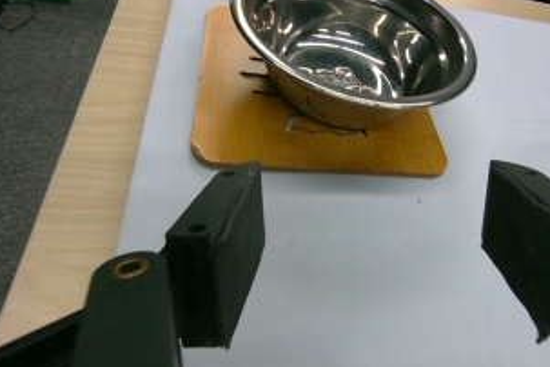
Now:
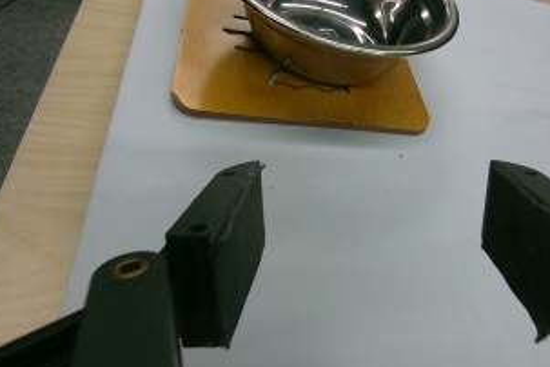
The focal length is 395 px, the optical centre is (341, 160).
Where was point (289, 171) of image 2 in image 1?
[308, 223]
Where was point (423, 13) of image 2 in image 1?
[441, 55]
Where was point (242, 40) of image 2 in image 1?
[259, 84]
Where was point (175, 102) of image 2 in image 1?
[195, 154]
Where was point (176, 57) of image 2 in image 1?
[195, 104]
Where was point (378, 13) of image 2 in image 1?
[395, 53]
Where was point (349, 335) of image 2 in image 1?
out of view
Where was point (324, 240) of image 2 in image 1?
[344, 297]
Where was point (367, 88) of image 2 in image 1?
[384, 129]
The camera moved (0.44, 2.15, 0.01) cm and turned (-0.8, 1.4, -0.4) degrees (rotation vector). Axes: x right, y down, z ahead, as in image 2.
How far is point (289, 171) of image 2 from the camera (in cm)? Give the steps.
Match in image 1: (308, 223)
Lens distortion: small
Corrected for the turn = (308, 223) rotated by (0.8, -1.4, 0.4) degrees = (298, 217)
Disparity in y = 217 - 171 = 46 px
Pixels from centre = 217 - 160 = 57 px
Depth = (focal length * move down - pixels from centre * move ahead) / disparity = (395 * 2.15 - 57 * 0.01) / 46 = (849.25 - 0.57) / 46 = 848.68 / 46 = 18.4 cm
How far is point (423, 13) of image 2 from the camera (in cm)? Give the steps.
Match in image 1: (441, 55)
Lens distortion: small
Corrected for the turn = (441, 55) rotated by (0.8, -1.4, 0.4) degrees = (432, 50)
Disparity in y = 50 - 13 = 37 px
Pixels from centre = 50 - 160 = -110 px
Depth = (focal length * move down - pixels from centre * move ahead) / disparity = (395 * 2.15 - (-110) * 0.01) / 37 = (849.25 - (-1.1)) / 37 = 850.35 / 37 = 23.0 cm
